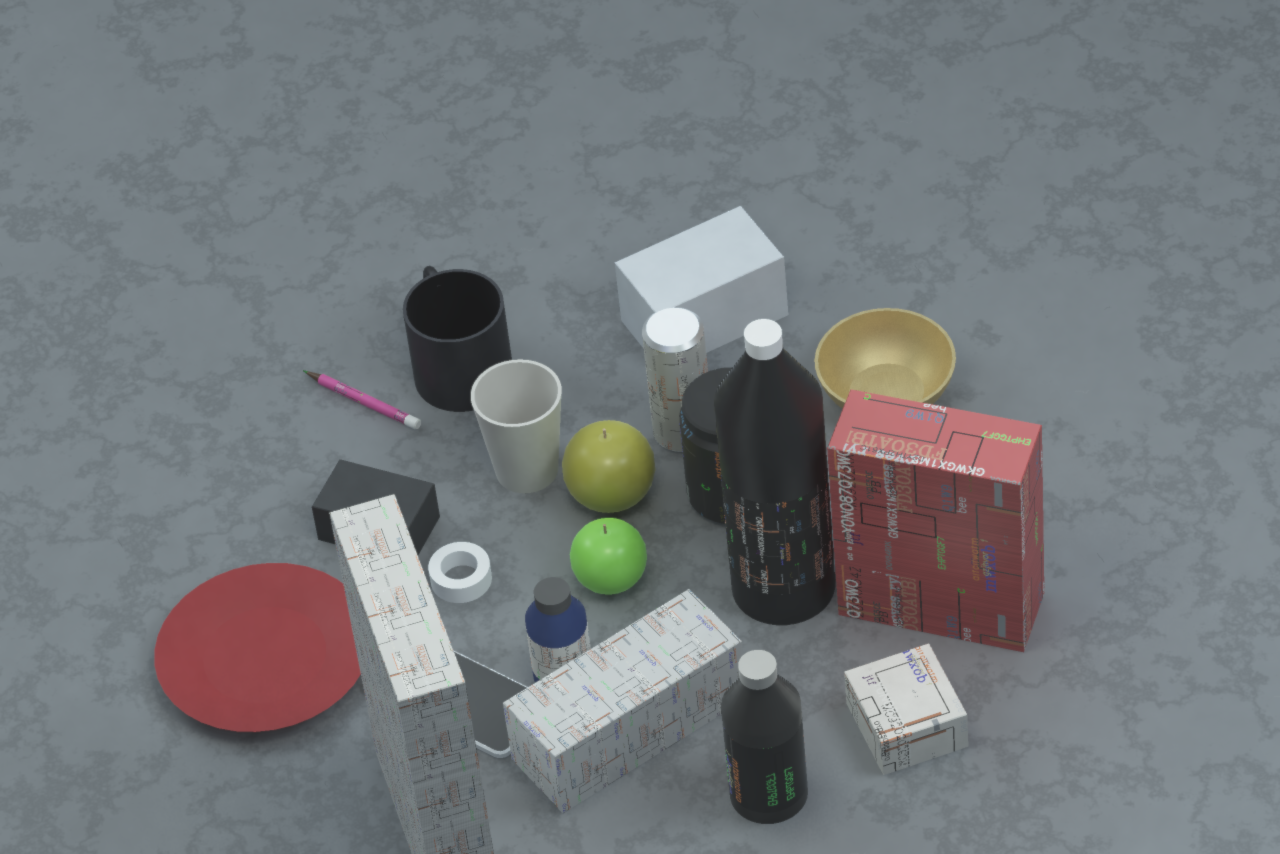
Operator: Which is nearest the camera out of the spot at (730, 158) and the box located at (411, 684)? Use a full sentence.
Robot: Of the spot at (730, 158) and the box located at (411, 684), the lower depth value goes to the box located at (411, 684).
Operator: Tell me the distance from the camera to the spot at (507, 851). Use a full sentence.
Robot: The range from the camera to the spot at (507, 851) is 3.61 metres.
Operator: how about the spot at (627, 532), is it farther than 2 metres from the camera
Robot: yes
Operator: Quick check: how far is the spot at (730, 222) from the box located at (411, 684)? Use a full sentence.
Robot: As the crow flies, the spot at (730, 222) to the box located at (411, 684) is 0.77 metres.
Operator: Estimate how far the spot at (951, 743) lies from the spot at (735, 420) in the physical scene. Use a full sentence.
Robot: Going straight from the spot at (735, 420) to the spot at (951, 743) covers 0.32 metres.
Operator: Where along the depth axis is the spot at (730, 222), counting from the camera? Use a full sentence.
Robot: Measured from the camera, the spot at (730, 222) is 3.97 metres away.
